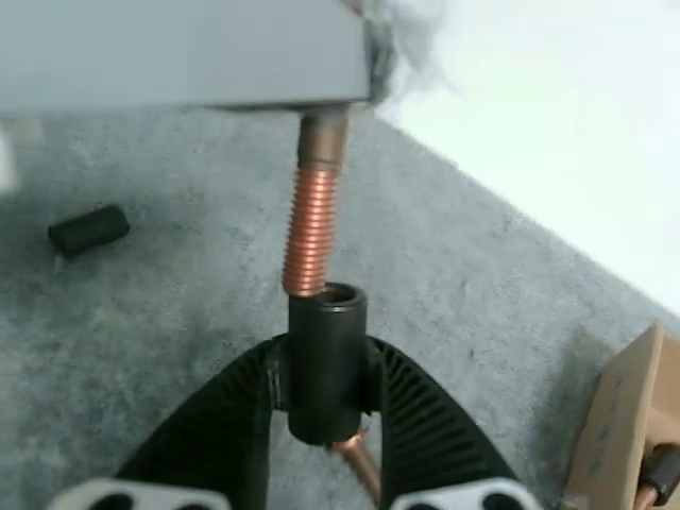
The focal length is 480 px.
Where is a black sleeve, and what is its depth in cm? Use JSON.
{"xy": [327, 356], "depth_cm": 11.2}
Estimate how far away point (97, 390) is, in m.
0.20
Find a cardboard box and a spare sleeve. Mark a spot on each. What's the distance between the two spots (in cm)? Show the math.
Cardboard box: pixel (627, 426), depth: about 22.6 cm
Spare sleeve: pixel (90, 230), depth: about 23.7 cm
Gap in the image plane: about 27.4 cm
Depth gap = 23.7 - 22.6 = 1.1 cm
Straight-line distance = sqrt(gap in the image plane^2 + depth gap^2) = sqrt(27.4^2 + 1.1^2) = 27.4 cm
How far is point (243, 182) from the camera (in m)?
0.33
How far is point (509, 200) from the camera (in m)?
0.45
